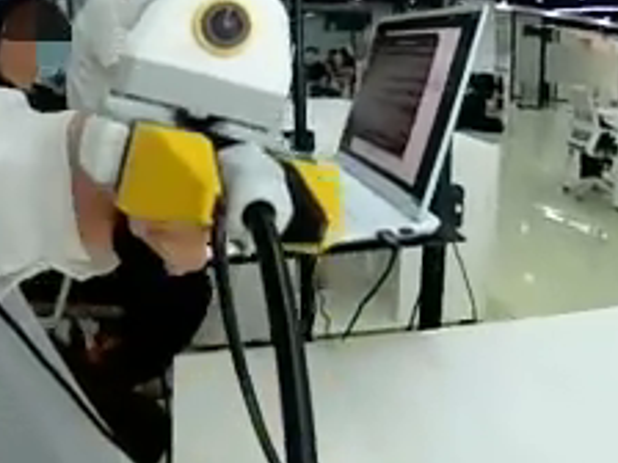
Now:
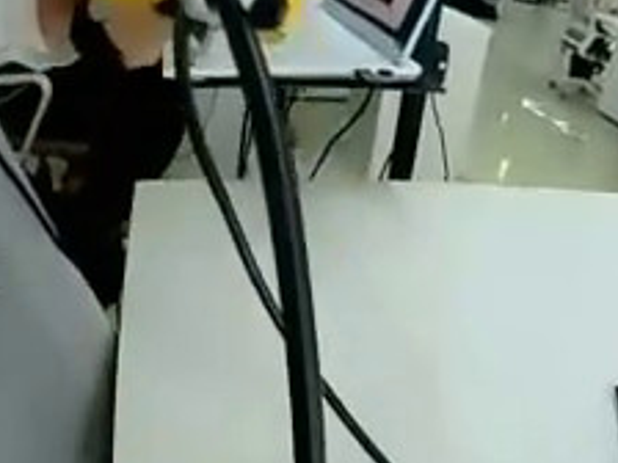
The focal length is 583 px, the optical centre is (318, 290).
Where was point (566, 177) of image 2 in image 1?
[594, 284]
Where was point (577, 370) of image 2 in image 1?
out of view
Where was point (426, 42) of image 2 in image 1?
[441, 192]
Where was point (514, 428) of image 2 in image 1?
out of view
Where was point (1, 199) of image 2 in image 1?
[50, 398]
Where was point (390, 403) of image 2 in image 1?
out of view
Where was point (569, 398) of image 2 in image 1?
out of view
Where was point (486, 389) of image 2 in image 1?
out of view
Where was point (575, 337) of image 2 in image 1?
out of view
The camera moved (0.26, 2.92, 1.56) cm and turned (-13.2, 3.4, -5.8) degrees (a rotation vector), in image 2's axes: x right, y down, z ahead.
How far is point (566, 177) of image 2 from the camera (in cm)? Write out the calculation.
Same point in image 1: (594, 284)
Lens distortion: too large to triangulate
Depth by eye ≈ 277.4 cm
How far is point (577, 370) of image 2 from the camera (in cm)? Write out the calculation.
Same point in image 1: out of view, so can't triangulate
Depth by eye ≈ 44.9 cm
